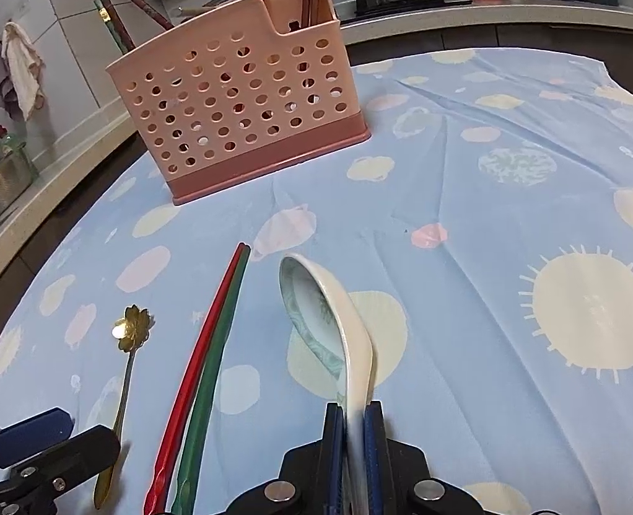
Prompt: 30 cm — is the kitchen counter seen at (509, 12) closer than that to the camera? Return a boolean.
Response: false

Prompt: Which sits further from the lens, the white ceramic spoon seen at (336, 334) or the gold spoon seen at (131, 334)?
Response: the gold spoon

Prompt: Estimate the distance from the camera to pixel (396, 97).
Response: around 37.8 cm

Prompt: depth of pixel (418, 69)
Response: around 44.8 cm

